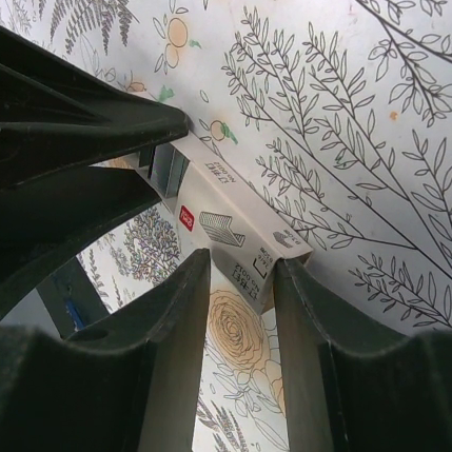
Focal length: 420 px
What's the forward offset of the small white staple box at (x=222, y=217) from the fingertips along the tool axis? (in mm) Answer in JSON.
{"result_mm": 10}
